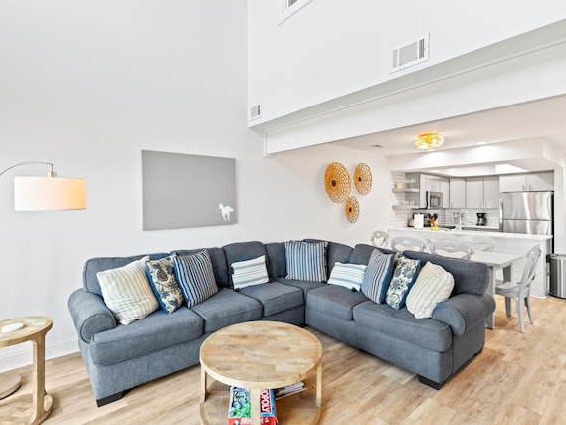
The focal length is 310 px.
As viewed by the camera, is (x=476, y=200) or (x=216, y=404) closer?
(x=216, y=404)

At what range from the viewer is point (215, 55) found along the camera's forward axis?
3817 mm

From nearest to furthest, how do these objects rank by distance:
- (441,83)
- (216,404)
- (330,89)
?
1. (216,404)
2. (441,83)
3. (330,89)

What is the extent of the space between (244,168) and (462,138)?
3046mm

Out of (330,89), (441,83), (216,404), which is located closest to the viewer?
(216,404)

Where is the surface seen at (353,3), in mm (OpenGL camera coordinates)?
(634, 1890, -2828)

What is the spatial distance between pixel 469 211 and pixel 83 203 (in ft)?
26.4

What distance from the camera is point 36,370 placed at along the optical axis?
1.96 m

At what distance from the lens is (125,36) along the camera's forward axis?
10.3ft

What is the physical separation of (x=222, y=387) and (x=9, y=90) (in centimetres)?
302

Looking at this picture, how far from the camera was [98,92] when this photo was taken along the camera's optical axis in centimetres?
297

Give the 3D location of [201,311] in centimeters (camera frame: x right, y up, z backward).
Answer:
(-72, -87, -269)

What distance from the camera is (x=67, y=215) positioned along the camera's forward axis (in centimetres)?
281

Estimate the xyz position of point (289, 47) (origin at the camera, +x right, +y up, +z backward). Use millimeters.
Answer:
(73, 1864, -3497)

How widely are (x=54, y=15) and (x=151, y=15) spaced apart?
0.94 metres

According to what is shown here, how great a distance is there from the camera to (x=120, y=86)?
122 inches

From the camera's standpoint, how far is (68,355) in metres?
2.82

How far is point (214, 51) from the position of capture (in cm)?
381

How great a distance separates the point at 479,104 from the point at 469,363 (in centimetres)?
217

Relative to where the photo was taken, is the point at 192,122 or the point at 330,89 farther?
the point at 192,122

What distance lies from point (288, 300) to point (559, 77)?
107 inches

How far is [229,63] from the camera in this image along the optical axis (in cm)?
394
